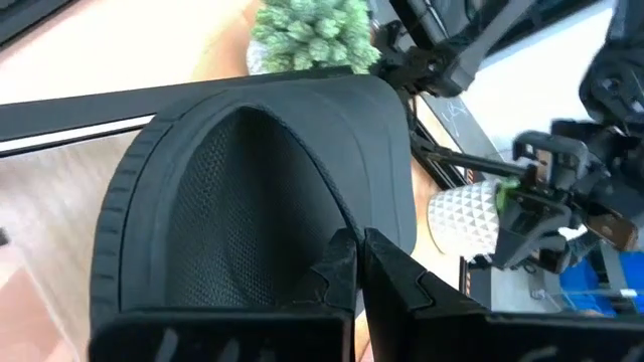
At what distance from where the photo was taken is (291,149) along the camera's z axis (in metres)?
0.135

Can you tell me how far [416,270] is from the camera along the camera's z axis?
72mm

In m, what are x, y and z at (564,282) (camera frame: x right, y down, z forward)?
(2.610, 1.069, 3.519)

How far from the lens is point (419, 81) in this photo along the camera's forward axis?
52.1 cm

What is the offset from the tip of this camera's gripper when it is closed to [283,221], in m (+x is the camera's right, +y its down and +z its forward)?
(-0.028, -0.003, 0.027)

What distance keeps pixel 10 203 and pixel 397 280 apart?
280mm

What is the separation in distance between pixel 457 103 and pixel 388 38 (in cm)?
305.4

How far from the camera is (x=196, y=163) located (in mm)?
101

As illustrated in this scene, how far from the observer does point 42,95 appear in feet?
0.822

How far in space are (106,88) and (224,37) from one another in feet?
0.526

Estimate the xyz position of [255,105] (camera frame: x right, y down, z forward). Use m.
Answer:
(-0.024, -0.027, 0.111)

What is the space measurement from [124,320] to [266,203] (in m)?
0.097

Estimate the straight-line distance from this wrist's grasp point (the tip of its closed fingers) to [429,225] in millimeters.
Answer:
556

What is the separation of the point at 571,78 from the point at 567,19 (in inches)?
21.09

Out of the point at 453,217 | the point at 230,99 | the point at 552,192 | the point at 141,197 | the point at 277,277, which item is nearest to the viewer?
the point at 141,197

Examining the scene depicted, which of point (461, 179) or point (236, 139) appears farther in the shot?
point (461, 179)

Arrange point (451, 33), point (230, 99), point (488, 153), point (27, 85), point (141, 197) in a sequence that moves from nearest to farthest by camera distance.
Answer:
point (141, 197) → point (230, 99) → point (27, 85) → point (451, 33) → point (488, 153)

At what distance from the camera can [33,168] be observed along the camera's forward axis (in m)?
0.236

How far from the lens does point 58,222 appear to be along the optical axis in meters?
0.239

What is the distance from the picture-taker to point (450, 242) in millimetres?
608

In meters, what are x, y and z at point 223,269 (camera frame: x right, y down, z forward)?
(-0.036, 0.030, 0.114)

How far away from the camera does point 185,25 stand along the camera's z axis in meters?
0.357

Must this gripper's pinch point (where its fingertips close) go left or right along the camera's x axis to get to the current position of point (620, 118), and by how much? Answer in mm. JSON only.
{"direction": "right", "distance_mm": 292}

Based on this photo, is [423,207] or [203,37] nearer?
[203,37]

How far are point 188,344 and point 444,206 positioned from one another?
0.628 metres

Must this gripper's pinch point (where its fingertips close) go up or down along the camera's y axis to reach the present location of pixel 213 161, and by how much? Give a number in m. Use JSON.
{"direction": "up", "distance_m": 0.027}

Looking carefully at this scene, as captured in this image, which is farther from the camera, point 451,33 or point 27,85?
point 451,33
